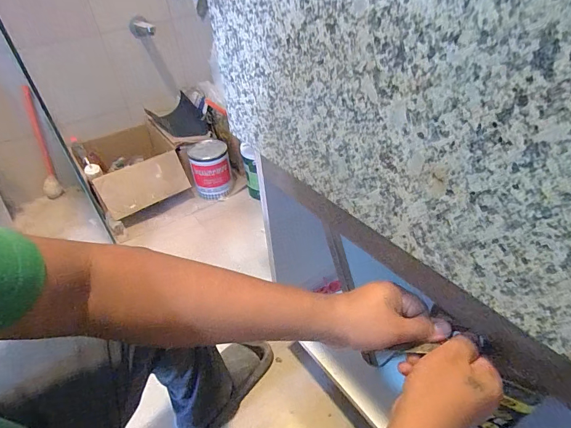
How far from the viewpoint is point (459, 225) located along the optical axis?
267 millimetres

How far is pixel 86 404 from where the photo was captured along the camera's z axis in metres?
0.400

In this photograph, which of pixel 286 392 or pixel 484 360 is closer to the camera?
pixel 484 360

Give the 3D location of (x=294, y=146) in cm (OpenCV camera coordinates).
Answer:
(1.1, -7.9, 40.9)

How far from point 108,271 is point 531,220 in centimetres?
33.6

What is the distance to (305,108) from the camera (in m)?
0.362

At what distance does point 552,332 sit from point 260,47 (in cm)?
36.7

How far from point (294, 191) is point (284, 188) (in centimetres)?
1.9

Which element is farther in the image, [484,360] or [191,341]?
[191,341]

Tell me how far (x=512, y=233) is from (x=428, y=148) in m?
0.082

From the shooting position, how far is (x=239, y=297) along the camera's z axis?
34.9 centimetres

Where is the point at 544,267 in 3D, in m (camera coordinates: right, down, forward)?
(0.170, 0.035, 0.226)

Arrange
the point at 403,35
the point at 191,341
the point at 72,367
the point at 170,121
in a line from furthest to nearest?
the point at 170,121 → the point at 72,367 → the point at 191,341 → the point at 403,35

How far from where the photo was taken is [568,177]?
0.634 feet

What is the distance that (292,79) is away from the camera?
0.359 metres

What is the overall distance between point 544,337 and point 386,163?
0.174 metres

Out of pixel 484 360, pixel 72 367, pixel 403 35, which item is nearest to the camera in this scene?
pixel 403 35

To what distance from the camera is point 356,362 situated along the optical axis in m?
0.757

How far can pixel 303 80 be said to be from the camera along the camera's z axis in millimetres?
345

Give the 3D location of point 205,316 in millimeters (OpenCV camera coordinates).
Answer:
(-78, 100, 338)

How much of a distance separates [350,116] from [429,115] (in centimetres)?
8.0

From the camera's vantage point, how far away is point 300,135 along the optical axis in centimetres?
39.2

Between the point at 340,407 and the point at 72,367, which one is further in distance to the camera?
the point at 340,407
